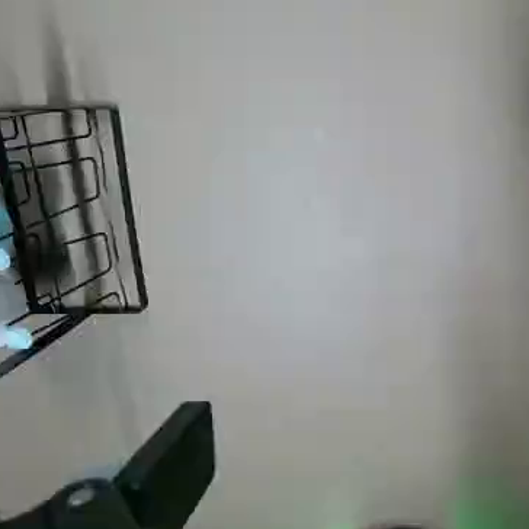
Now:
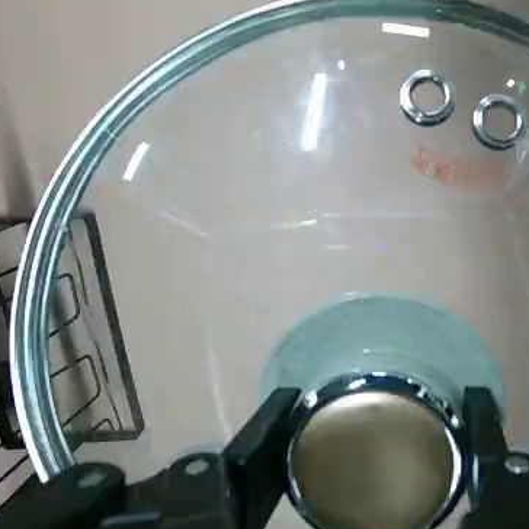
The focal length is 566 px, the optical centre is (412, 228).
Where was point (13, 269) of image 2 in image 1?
[46, 148]
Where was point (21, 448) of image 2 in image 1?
[43, 313]
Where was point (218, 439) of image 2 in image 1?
[209, 317]
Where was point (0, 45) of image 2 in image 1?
out of view
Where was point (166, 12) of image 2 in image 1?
out of view
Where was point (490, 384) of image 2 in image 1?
moved
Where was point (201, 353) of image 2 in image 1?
[199, 238]
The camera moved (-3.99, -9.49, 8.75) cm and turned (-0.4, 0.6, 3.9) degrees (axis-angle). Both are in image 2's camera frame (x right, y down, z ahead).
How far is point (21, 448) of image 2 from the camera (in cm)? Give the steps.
Same point in image 1: (43, 313)
Lens distortion: too large to triangulate
Depth ≈ 54.0 cm
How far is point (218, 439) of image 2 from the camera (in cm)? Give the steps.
Same point in image 1: (209, 317)
Lens distortion: small
With the camera's turn undone = (209, 317) rotated by (0.4, -0.6, -3.9) degrees = (209, 327)
Shift in y = 327 - 439 = -112 px
Pixels from centre = 327 - 228 = 99 px
Depth = (focal length * move down - pixels from centre * move ahead) / shift = (566 * (-9.49) - 99 * 8.75) / (-112) = (-5371.34 - 866.25) / (-112) = -6237.59 / (-112) = 55.7 cm
